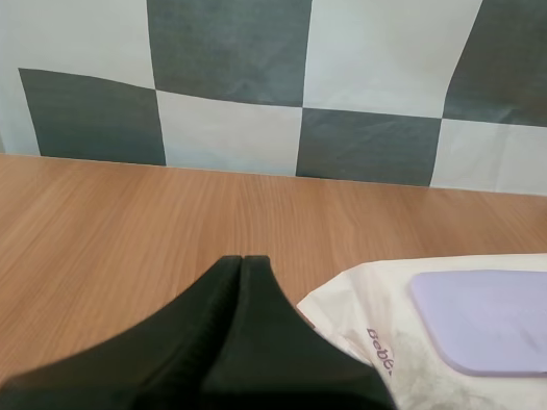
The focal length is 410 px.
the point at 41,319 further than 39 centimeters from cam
No.
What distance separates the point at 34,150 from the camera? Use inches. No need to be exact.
Roughly 19 inches.
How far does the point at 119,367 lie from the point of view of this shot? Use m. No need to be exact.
Roughly 0.06 meters.
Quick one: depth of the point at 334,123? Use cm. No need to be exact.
Roughly 43 centimeters.
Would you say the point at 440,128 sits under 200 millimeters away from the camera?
No.
